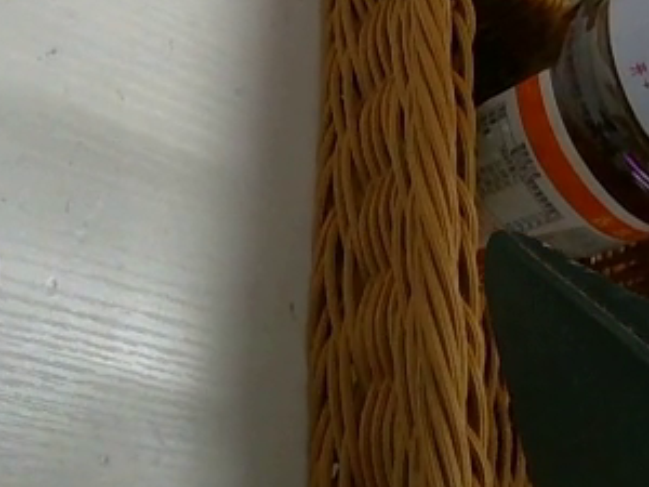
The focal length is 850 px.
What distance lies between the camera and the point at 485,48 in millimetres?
237

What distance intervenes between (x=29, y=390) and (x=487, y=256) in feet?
0.34

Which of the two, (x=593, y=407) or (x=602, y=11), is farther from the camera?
(x=602, y=11)

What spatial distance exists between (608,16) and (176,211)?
0.373 feet

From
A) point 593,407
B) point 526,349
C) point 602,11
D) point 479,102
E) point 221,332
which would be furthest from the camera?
point 479,102

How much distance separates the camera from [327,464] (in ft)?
0.69

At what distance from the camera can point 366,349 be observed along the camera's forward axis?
208 mm

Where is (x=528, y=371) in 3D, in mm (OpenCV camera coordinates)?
(30, 18, 129)

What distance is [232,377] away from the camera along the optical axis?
215 mm

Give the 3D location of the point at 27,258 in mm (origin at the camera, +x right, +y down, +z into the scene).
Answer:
(-69, 4, 193)

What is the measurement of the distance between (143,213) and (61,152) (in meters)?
0.03

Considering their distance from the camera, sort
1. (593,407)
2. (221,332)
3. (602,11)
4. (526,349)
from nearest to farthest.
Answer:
(593,407), (526,349), (602,11), (221,332)

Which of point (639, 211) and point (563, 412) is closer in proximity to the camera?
point (563, 412)

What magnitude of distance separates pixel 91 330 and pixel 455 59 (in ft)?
0.36

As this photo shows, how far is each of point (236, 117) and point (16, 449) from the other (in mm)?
106

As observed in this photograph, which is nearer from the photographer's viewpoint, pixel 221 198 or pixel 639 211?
pixel 639 211

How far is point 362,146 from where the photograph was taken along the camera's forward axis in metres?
0.23

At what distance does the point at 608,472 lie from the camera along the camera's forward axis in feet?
0.33

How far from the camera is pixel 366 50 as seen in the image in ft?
0.78

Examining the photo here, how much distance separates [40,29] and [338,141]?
3.41 inches

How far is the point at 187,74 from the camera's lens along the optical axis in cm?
23.2

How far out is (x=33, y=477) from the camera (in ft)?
0.60

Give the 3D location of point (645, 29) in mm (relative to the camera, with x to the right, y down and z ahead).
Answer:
(67, -45, 177)
